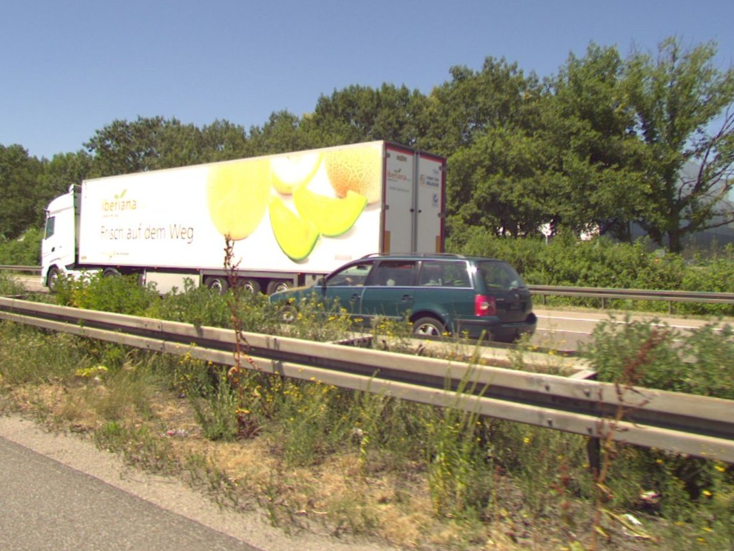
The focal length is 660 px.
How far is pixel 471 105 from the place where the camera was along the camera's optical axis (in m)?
42.4

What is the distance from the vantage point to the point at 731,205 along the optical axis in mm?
35858

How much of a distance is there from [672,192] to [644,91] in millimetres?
6466

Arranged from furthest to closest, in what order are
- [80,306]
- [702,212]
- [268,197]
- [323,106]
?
1. [323,106]
2. [702,212]
3. [268,197]
4. [80,306]

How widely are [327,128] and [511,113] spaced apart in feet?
43.7

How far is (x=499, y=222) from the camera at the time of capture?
14.6 meters

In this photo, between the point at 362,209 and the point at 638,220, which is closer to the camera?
the point at 362,209

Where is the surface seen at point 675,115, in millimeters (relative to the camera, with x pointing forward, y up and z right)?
(35664, 8271, 16264)

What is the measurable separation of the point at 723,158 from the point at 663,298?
104ft

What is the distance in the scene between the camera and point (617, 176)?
33.1m

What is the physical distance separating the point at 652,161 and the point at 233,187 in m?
32.2

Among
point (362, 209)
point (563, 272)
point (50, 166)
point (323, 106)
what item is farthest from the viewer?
point (50, 166)

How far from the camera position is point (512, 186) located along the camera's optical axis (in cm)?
1496

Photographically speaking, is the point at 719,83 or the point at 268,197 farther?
the point at 719,83

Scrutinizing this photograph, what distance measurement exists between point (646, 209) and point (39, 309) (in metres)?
33.2

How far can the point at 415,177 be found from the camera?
13877mm

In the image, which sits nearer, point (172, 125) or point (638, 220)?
point (638, 220)

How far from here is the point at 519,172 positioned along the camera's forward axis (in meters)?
15.2

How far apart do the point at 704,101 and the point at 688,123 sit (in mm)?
3858

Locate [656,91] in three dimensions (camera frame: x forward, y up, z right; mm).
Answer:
(34570, 9223, 14900)

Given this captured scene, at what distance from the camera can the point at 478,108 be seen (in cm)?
4494

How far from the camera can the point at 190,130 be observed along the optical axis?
201 feet

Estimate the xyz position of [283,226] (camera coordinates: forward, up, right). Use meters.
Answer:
(16.30, 1.19, -2.10)
